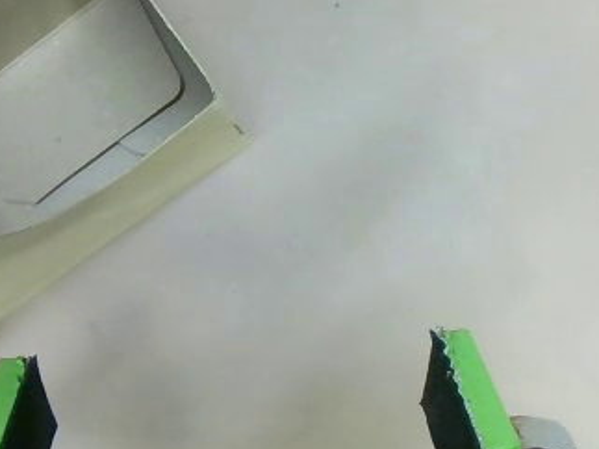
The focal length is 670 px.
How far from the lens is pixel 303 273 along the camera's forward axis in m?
0.243

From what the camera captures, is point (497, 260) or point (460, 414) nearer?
point (460, 414)

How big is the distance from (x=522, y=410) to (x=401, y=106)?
4.82 inches

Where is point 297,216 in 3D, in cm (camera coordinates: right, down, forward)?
(-0.1, -0.3, 24.3)

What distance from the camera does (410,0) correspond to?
24.4 centimetres

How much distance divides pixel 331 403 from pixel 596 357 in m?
0.103

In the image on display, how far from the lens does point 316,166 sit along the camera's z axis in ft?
0.799

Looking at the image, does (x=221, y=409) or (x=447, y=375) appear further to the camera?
(x=221, y=409)

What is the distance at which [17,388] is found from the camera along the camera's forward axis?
11.8 cm

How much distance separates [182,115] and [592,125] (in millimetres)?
156

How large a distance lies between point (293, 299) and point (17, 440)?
141mm

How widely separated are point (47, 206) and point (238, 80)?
0.088 m

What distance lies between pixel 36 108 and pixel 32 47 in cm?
2.5

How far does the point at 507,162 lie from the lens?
0.791 feet

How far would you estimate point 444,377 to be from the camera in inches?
5.19

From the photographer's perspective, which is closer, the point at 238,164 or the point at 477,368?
the point at 477,368

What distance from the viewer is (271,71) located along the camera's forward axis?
0.245 metres

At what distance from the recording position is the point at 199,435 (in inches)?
9.55

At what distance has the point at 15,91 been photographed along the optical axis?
0.247m

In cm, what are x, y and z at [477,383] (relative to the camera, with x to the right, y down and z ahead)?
(3.5, 3.1, 12.5)

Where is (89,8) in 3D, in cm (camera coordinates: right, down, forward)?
(-8.2, -8.5, 24.6)
